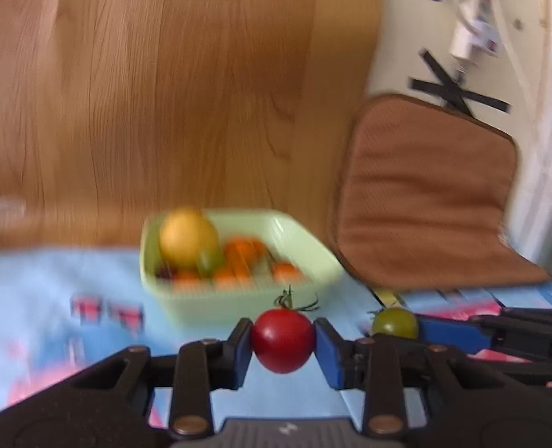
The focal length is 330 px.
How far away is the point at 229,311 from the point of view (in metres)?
0.252

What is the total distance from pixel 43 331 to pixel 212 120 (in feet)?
0.984

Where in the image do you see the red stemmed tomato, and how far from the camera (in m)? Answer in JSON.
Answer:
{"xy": [283, 340], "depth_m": 0.139}

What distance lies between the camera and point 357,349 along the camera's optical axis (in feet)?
0.349

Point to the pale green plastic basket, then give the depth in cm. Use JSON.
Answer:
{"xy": [235, 299], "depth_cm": 24.4}

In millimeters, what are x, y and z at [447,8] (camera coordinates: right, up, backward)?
(255, 338, -374)

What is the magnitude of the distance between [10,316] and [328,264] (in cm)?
31.3

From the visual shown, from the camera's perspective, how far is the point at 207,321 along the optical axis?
0.838ft

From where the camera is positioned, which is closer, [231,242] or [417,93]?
[231,242]

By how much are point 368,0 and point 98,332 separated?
467 mm

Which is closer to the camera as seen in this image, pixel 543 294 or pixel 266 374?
pixel 266 374

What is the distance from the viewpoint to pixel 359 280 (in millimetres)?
368

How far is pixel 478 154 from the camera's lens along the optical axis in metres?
0.466

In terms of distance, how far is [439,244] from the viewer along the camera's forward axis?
47.1 centimetres

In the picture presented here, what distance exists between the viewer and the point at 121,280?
1.035ft

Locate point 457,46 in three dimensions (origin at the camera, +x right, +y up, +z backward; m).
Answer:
(0.262, 0.269, -0.383)

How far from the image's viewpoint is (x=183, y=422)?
56 millimetres

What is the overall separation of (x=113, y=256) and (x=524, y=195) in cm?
72.7
